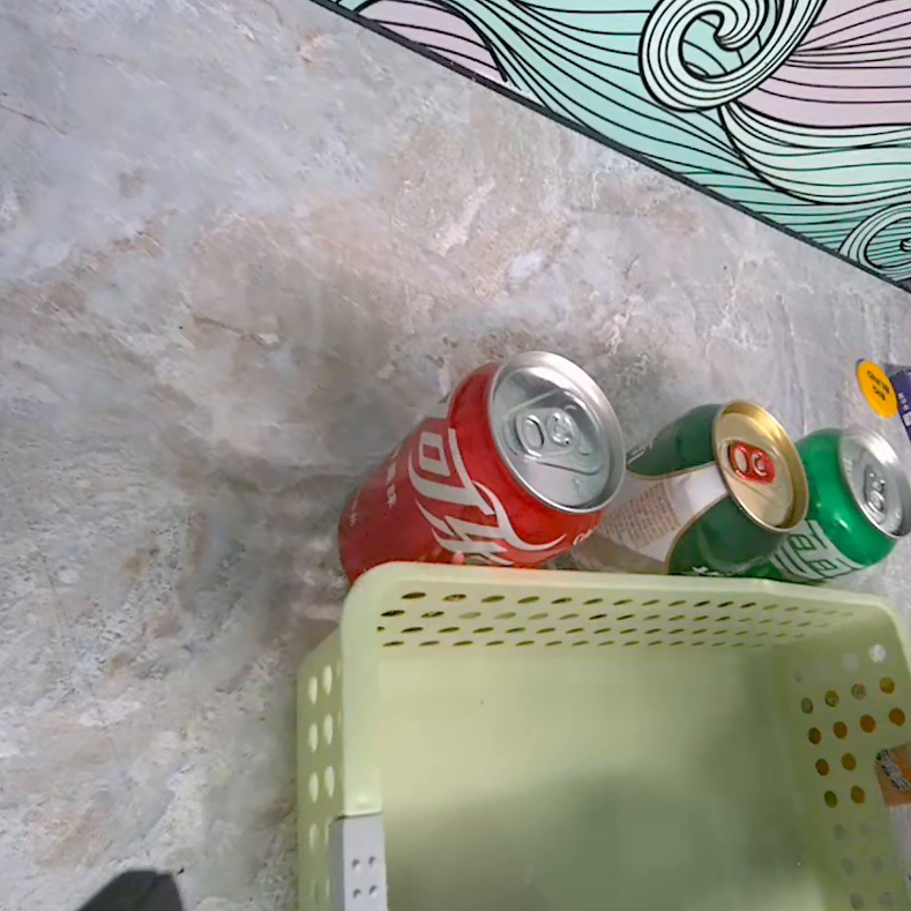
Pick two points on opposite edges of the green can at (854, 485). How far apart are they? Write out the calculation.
Real size ≈ 7.1 cm
Endpoints: (820, 582), (874, 433)
Apparent size = √((874 − 820)² + (582 − 433)²) = 158 px
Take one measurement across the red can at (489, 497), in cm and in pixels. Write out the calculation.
Real size ≈ 6.1 cm
Endpoints: (417, 426), (551, 559)
Apparent size = √((551 − 417)² + (559 − 426)²) = 189 px
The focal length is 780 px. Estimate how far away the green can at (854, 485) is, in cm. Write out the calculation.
Distance from the camera = focal length × real size / apparent size = 780 × 7.1 / 158 = 35.1 cm
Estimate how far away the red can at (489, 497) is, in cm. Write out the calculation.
Distance from the camera = focal length × real size / apparent size = 780 × 6.1 / 189 = 25.2 cm
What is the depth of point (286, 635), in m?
0.291
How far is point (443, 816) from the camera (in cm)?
29.6
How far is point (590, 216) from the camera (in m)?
0.512
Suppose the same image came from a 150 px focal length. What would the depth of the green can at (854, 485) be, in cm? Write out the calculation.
Distance from the camera = focal length × real size / apparent size = 150 × 7.1 / 158 = 6.7 cm
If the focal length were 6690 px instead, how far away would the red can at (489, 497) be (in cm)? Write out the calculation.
Distance from the camera = focal length × real size / apparent size = 6690 × 6.1 / 189 = 215.9 cm
